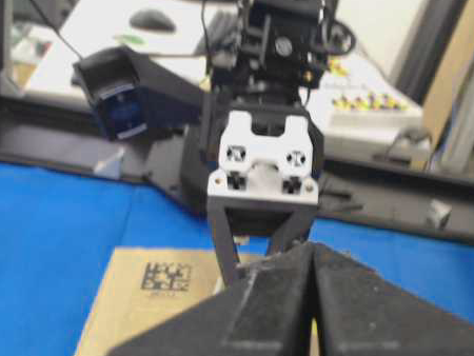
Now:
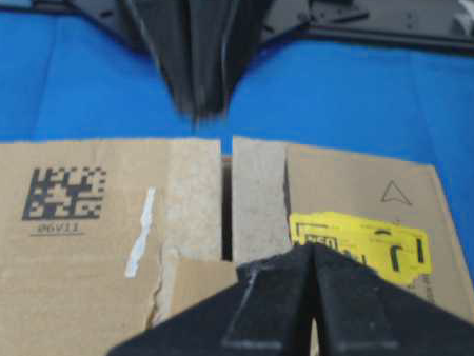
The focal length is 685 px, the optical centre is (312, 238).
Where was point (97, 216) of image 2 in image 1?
[186, 290]
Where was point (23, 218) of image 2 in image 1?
[141, 288]
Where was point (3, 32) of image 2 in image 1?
[97, 193]
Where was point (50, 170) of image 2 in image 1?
[157, 264]
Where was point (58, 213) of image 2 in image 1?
[162, 286]
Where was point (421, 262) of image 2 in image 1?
hidden
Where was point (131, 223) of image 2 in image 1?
[206, 296]
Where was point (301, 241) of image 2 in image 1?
hidden
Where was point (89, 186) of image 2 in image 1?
[181, 274]
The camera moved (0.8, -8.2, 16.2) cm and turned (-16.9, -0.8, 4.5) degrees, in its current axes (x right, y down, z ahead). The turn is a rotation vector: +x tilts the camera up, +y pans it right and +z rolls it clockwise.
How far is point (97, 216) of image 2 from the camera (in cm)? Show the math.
Match in image 1: (186, 290)
Lens distortion: small
Corrected for the turn = (186, 290) rotated by (16.9, 0.8, -4.5) degrees = (190, 95)
Disparity in y = 95 - 216 = -121 px
Pixels from centre = 95 - 238 = -143 px
Depth = (focal length * move down - pixels from centre * move ahead) / disparity = (685 * (-8.2) - (-143) * 16.2) / (-121) = (-5617 - (-2316.6)) / (-121) = -3300.4 / (-121) = 27.3 cm
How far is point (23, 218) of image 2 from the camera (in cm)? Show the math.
Match in image 1: (141, 288)
Lens distortion: small
Corrected for the turn = (141, 288) rotated by (16.9, 0.8, -4.5) degrees = (144, 97)
Disparity in x = 144 - 23 = 121 px
Pixels from centre = 144 - 312 = -168 px
Depth = (focal length * move right - pixels from centre * move ahead) / disparity = (685 * 0.8 - (-168) * 16.2) / 121 = (548 - (-2721.6)) / 121 = 3269.6 / 121 = 27.0 cm
